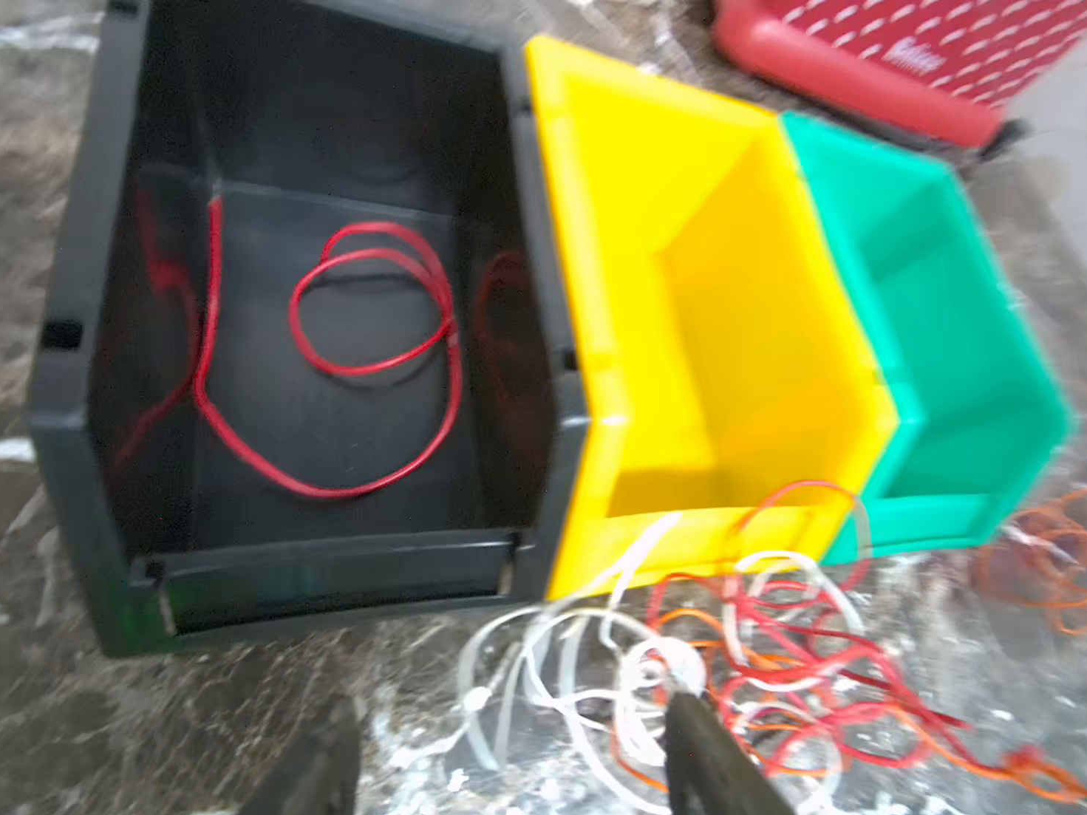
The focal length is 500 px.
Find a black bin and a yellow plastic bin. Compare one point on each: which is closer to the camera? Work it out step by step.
Black bin: at (332, 115), depth ≈ 18.4 cm
Yellow plastic bin: at (736, 389), depth ≈ 23.0 cm
Compare the depths: 18.4 < 23.0
Closer to the camera: black bin
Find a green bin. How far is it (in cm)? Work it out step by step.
Location: (978, 395)
Edges: (900, 149), (984, 542)
Span in the image = sqrt((984 - 900)^2 + (542 - 149)^2) = 402 px
Actual span ≈ 18.5 cm
Distance = focal length * actual span / span in the image = 500 * 18.5 / 402 = 23.0 cm
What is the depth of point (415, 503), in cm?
18.6
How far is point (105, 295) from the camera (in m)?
0.104
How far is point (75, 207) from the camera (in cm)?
10.7
